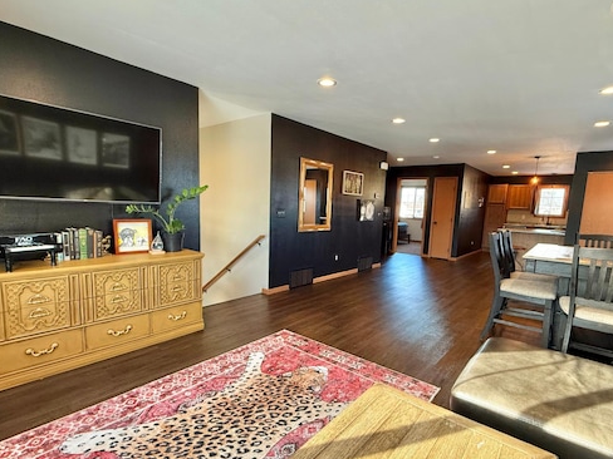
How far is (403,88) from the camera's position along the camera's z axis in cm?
338

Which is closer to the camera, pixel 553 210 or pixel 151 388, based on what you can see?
pixel 151 388

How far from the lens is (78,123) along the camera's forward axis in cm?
288

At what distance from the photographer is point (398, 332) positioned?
339 cm

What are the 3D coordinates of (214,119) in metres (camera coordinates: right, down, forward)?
(-1.37, -1.62, 5.06)

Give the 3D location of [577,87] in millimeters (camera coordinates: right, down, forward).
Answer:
(2560, -1333, 3096)

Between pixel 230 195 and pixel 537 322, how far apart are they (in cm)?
455

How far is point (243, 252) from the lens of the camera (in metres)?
4.91

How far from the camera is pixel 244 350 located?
290cm

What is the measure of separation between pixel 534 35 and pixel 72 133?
3585 mm

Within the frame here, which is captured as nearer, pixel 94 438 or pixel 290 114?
pixel 94 438

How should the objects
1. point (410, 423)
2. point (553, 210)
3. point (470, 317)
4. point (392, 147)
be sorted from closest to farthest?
point (410, 423) < point (470, 317) < point (392, 147) < point (553, 210)

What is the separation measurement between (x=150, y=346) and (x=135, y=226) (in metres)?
1.16

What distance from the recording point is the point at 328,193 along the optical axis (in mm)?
5713

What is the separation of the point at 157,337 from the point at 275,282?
2112 millimetres

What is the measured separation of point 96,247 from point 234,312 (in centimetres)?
165

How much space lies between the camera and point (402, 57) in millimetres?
2678

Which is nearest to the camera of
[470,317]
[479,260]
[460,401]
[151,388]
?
[460,401]

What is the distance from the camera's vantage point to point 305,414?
6.59 ft

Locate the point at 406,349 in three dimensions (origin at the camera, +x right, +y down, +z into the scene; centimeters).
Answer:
(94, 114, 299)

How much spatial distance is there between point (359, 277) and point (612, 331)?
13.2 feet

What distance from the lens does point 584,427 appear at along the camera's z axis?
125 centimetres

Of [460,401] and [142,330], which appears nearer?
[460,401]
